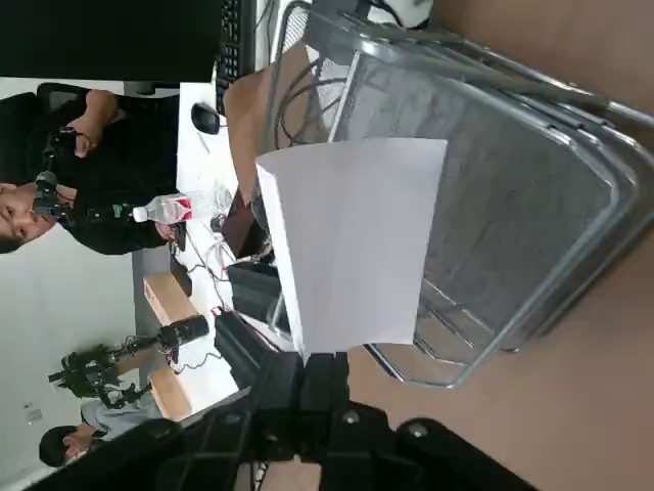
Query: please estimate depth for the spot at (241, 61)
Round it.
Result: 78 cm.
Query: Between the spot at (37, 124) and the spot at (562, 45), what's the distance? Round it.
Result: 178 cm.
Query: Estimate the distance that separates the spot at (246, 345) and the spot at (616, 62). Round it.
Result: 90 cm.
Query: In this image, which is closer: the spot at (562, 45) or the spot at (246, 345)?
Result: The spot at (562, 45).
